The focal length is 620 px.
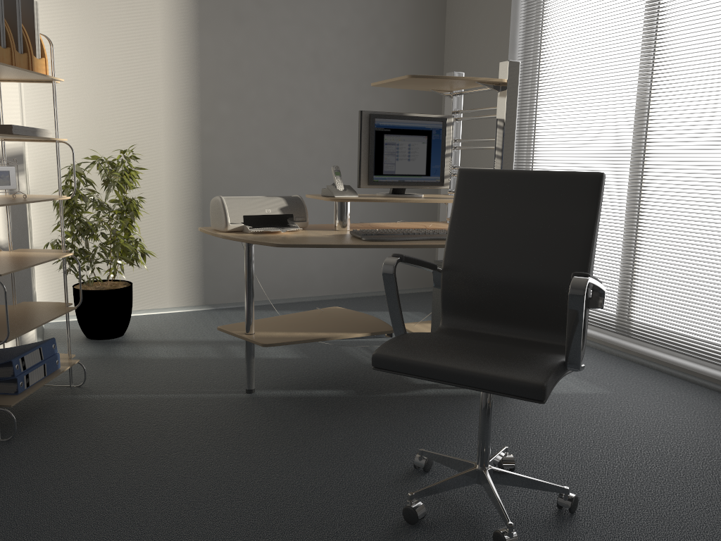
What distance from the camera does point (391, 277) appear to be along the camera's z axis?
1853 millimetres

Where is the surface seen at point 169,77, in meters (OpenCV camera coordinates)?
(-1.26, -1.27, 4.12)

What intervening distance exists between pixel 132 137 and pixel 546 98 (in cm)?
272

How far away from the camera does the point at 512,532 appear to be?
5.67 feet

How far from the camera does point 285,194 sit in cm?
460

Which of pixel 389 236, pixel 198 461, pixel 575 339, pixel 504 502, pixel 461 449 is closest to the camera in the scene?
pixel 575 339

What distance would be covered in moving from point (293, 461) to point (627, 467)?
1.20 metres

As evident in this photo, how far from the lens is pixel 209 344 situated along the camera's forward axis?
363 cm

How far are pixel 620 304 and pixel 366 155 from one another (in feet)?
6.07

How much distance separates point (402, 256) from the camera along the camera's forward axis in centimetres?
188

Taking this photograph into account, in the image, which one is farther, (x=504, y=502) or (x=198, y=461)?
(x=198, y=461)

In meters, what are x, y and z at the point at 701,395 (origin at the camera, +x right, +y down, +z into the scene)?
(1.63, 0.60, 2.98)

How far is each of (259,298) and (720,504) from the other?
3296 millimetres

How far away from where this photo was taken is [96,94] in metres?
3.94

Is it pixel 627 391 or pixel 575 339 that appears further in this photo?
pixel 627 391

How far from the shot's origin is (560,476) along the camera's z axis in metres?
2.17

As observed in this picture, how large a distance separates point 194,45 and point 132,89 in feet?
1.67

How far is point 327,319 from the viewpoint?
10.3ft

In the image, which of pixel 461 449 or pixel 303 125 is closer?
pixel 461 449

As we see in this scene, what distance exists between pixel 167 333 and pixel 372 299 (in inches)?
66.6

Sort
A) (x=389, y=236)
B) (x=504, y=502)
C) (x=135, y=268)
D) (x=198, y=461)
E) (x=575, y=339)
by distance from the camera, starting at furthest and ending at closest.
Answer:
(x=135, y=268)
(x=389, y=236)
(x=198, y=461)
(x=504, y=502)
(x=575, y=339)

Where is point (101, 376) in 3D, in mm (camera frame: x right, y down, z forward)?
(-1267, 517, 3049)

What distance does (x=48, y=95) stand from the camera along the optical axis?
151 inches
